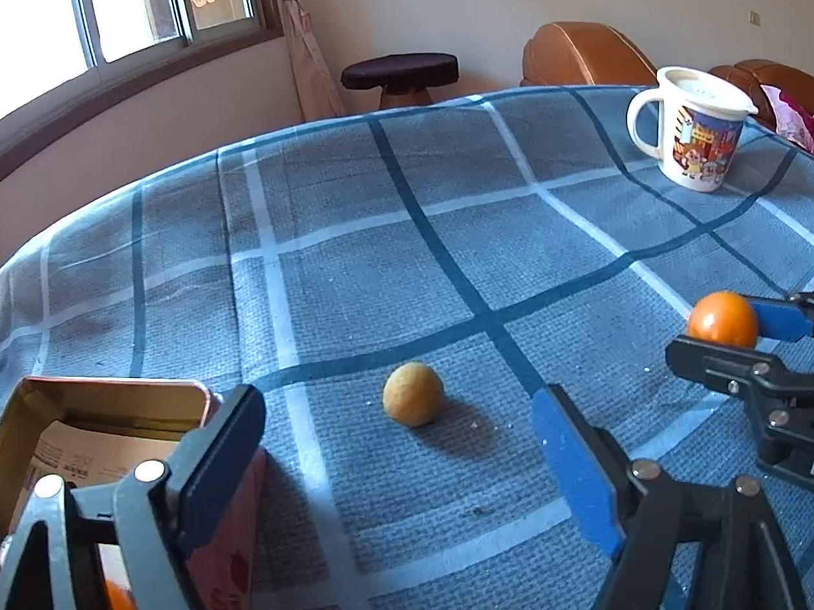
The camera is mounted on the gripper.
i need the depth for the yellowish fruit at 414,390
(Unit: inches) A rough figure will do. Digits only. 6
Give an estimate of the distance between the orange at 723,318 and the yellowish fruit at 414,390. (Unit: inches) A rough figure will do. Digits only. 5
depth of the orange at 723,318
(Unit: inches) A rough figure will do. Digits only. 5
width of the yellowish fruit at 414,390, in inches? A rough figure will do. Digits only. 1
